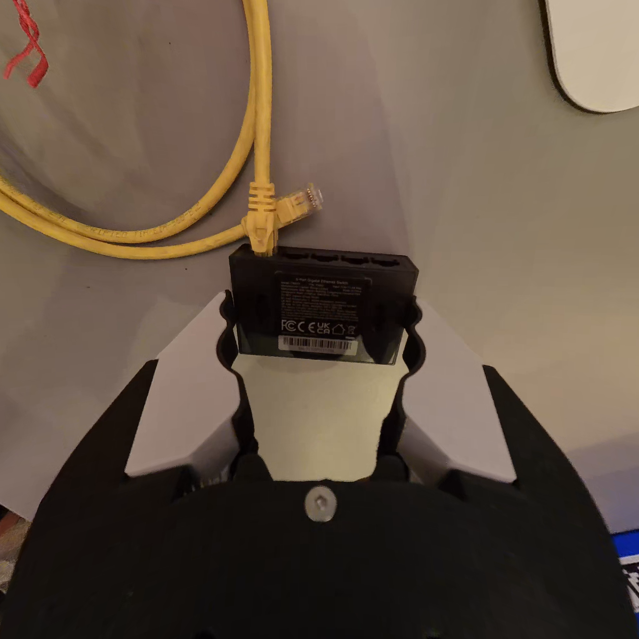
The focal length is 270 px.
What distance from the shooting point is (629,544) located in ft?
0.728

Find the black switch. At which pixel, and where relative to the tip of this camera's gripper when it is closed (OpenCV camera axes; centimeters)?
[323,321], offset (0.1, 1.6, -2.3)

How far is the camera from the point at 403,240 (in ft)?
0.448

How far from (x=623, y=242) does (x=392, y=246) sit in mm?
112

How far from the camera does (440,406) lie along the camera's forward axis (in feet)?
0.240

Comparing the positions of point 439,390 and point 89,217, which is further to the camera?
point 89,217

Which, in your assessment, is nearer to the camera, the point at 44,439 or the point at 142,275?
the point at 142,275

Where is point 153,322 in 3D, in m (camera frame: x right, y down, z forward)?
(-0.100, 0.002, 0.162)

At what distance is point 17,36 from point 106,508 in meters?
0.179

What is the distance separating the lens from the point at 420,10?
0.101 m

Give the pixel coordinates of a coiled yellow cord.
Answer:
[256,104]

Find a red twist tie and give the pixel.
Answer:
(26, 55)

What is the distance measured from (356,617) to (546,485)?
47 millimetres

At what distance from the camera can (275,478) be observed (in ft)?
0.719

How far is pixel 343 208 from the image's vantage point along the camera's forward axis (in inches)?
5.16

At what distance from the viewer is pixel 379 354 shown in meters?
0.136

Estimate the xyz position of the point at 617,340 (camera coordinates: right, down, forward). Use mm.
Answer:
(172, 12, 155)

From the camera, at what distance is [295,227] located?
0.445ft

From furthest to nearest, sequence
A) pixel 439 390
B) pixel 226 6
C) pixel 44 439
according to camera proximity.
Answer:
1. pixel 44 439
2. pixel 226 6
3. pixel 439 390

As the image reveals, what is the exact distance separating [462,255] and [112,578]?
16.1 cm
